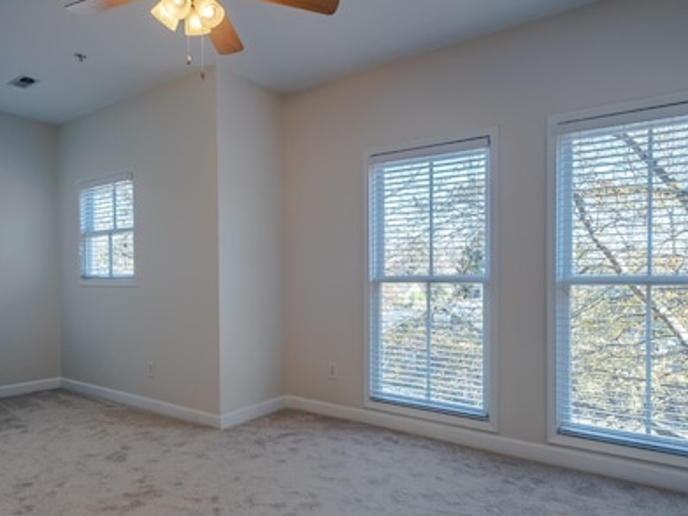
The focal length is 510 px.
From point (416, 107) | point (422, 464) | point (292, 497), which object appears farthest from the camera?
point (416, 107)

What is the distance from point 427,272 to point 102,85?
311 centimetres

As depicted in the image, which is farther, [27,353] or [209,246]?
[27,353]

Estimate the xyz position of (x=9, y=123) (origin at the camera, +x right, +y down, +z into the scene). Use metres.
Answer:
(-3.28, -1.31, 5.00)

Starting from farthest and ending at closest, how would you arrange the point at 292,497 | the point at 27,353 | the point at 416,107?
1. the point at 27,353
2. the point at 416,107
3. the point at 292,497

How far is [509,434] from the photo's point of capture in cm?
338

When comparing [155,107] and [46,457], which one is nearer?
[46,457]

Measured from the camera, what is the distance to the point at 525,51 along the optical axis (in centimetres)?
341

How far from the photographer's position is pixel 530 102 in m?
3.38

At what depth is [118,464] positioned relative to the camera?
10.3 ft

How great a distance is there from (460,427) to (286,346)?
1.69m

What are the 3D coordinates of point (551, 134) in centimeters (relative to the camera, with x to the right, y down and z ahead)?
(128, -76, 329)

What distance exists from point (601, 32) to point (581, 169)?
788 millimetres

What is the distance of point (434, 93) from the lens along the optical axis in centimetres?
379

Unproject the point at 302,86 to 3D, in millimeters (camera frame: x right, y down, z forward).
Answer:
(-357, -1438, 4436)

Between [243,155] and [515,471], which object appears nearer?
[515,471]

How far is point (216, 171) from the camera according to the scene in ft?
13.2

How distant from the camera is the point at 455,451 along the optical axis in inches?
134

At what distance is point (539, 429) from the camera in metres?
3.27

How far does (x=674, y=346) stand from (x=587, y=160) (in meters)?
1.17

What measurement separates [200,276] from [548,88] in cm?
280

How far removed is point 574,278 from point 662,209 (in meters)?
0.59

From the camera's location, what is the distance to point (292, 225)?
14.9 feet
